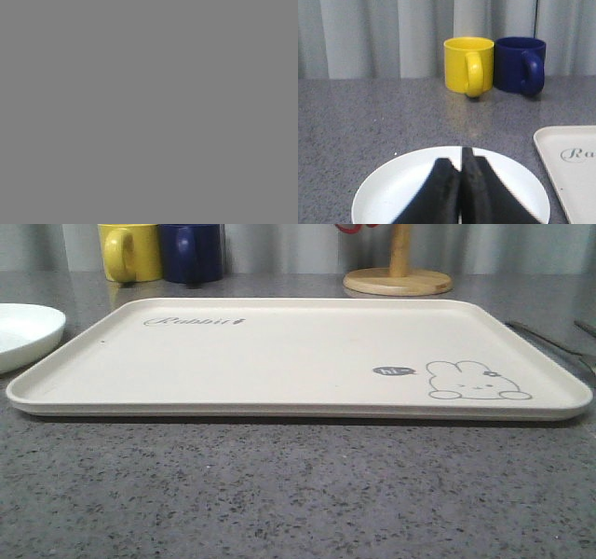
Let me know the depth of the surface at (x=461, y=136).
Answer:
519 millimetres
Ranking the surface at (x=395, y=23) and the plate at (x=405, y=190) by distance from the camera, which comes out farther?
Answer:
The surface at (x=395, y=23)
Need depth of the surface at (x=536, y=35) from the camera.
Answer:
697 millimetres
